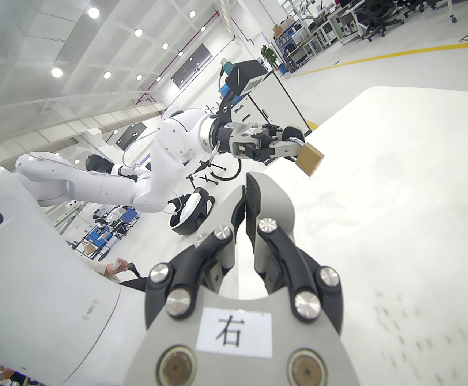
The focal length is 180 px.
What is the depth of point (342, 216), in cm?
32.8
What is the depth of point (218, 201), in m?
2.652
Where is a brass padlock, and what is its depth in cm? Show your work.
Location: (309, 157)
Endpoints: (295, 163), (310, 144)
Apparent span = √((310 - 295)² + (163 - 144)²) = 24 px
Real span ≈ 3.6 cm
Depth = focal length × real span / apparent span = 180 × 3.6 / 24 = 27.0 cm
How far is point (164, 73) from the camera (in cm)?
642.5
